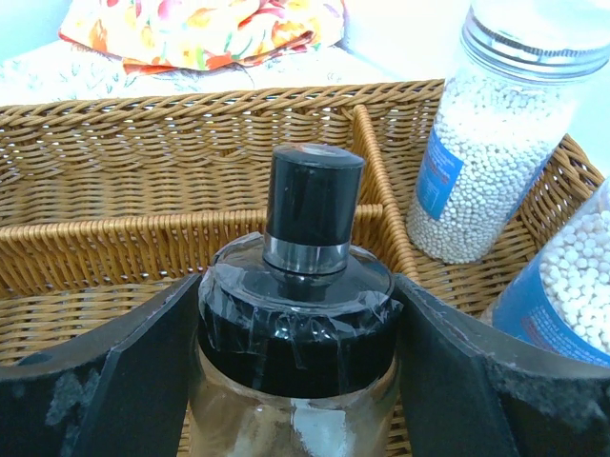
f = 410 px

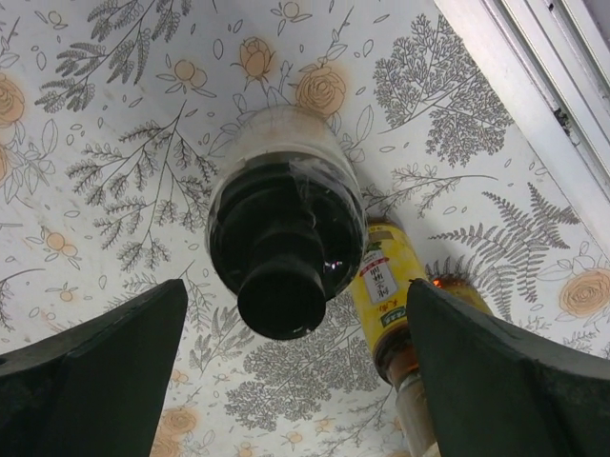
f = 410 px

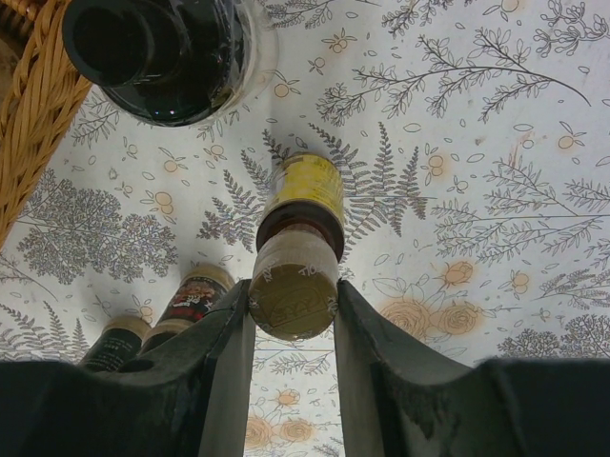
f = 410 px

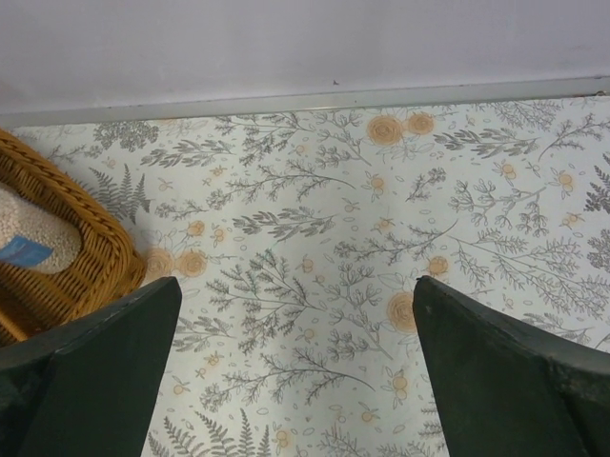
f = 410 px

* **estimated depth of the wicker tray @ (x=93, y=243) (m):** 0.431
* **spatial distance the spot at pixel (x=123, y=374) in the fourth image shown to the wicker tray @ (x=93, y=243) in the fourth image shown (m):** 0.375
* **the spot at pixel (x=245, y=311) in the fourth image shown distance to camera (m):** 0.407
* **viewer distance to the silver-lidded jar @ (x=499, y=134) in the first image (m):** 0.186
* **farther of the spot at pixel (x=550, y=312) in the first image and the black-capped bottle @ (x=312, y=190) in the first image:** spot at pixel (x=550, y=312) in the first image
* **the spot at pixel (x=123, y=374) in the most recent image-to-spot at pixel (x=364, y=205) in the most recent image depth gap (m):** 0.335
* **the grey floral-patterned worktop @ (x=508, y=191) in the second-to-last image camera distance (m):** 0.269
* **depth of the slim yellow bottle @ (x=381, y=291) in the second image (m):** 0.195
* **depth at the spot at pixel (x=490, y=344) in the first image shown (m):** 0.081
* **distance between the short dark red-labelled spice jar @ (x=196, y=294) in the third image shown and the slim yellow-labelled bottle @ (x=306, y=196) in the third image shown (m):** 0.131
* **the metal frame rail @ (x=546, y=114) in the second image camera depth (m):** 0.252
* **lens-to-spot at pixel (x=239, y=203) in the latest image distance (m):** 0.447
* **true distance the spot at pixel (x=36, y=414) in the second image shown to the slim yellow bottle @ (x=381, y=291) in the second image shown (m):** 0.153
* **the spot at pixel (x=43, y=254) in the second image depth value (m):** 0.262
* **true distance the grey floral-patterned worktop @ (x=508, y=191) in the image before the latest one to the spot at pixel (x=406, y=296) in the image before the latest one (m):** 0.100
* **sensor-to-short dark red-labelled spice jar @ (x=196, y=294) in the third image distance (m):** 0.266
